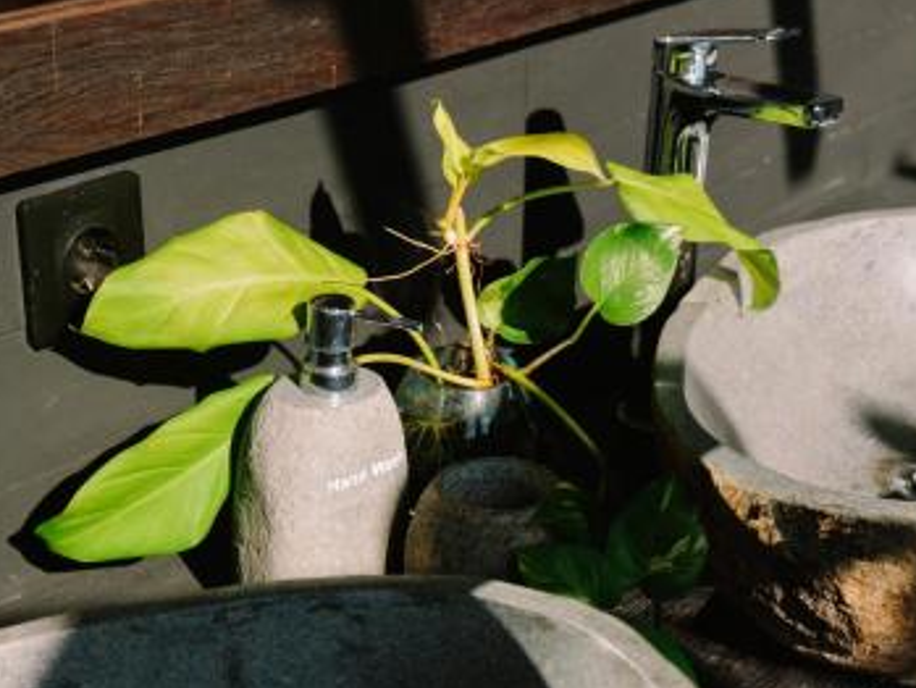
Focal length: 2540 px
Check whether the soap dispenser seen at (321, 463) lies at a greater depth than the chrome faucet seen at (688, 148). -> no
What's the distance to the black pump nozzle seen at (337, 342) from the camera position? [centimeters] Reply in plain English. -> The black pump nozzle seen at (337, 342) appears at a camera distance of 134.9 centimeters.
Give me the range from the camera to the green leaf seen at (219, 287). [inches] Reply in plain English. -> The green leaf seen at (219, 287) has a depth from the camera of 53.9 inches.
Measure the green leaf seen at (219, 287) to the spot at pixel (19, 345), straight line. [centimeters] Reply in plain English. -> A string stretched from the green leaf seen at (219, 287) to the spot at pixel (19, 345) would measure 12.5 centimeters.
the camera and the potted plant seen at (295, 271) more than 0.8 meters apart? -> yes
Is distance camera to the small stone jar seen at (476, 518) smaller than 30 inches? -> no
